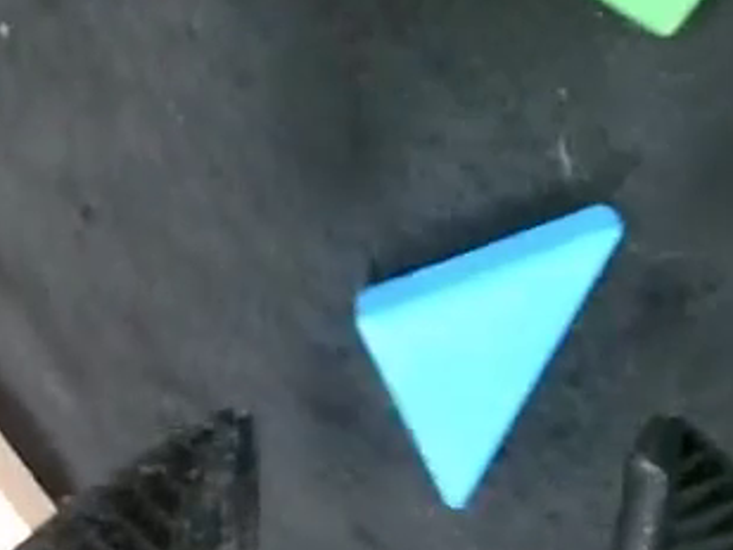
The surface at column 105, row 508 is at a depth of 10.7 cm.
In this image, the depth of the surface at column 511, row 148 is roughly 13.4 cm.
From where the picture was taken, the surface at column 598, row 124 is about 13.3 cm away.
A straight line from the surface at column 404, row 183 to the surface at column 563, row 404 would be 4.2 cm long.
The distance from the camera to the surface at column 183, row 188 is 13.6 cm.
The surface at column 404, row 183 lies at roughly 13.6 cm from the camera.
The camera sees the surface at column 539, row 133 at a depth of 13.3 cm.
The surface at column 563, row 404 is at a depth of 15.4 cm.
